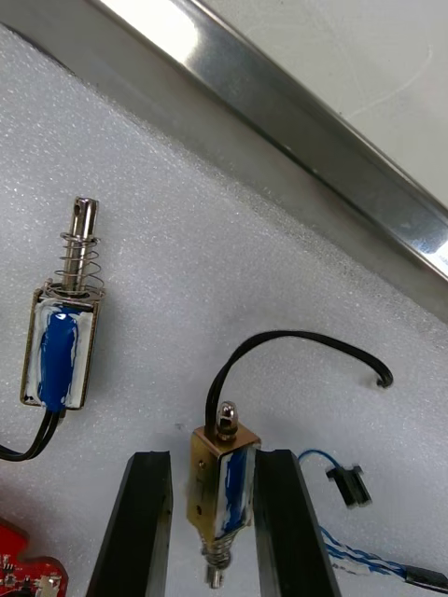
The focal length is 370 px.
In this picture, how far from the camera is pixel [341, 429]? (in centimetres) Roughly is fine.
12 cm
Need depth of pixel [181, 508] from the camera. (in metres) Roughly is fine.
0.12 m
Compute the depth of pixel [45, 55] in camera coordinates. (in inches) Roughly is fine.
3 in
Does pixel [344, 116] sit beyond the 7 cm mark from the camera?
yes
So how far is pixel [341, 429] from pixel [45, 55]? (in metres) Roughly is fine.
0.14 m
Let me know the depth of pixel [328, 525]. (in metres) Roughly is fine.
0.13 m
